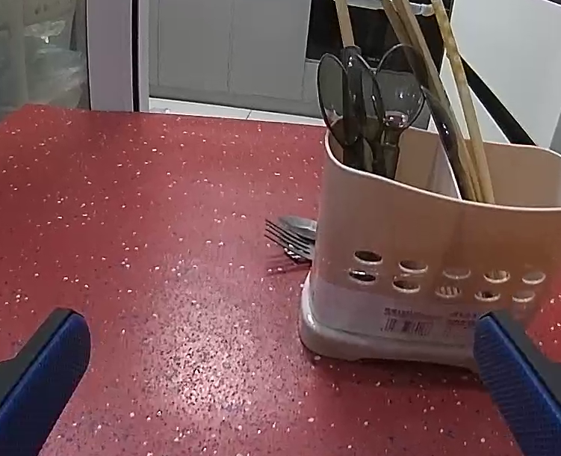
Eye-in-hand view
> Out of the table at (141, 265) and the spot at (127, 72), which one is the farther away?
the spot at (127, 72)
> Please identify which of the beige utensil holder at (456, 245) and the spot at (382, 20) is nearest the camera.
the beige utensil holder at (456, 245)
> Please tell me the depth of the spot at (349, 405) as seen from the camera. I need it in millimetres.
around 252 millimetres
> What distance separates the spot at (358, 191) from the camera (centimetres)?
around 21.2 centimetres
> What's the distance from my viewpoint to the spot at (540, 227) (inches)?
around 8.0 inches
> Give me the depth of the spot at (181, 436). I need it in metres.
around 0.226 metres
